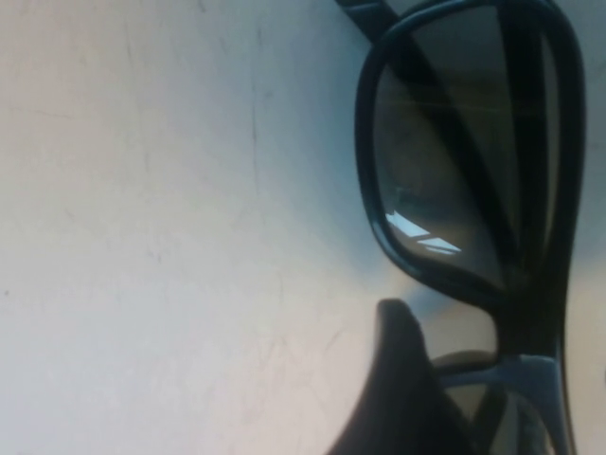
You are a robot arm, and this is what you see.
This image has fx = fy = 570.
please estimate depth for the point at (206, 22)
Round it. 14 cm.
For this image, is the camera closer to the point at (461, 27) or not, when compared with the point at (299, 381)? Yes.
dist the point at (442, 300) to the point at (82, 98)? Round it. 11 cm.
The point at (442, 300) — depth? Round it. 16 cm.
Give me the depth of the point at (82, 98). Round it. 14 cm.
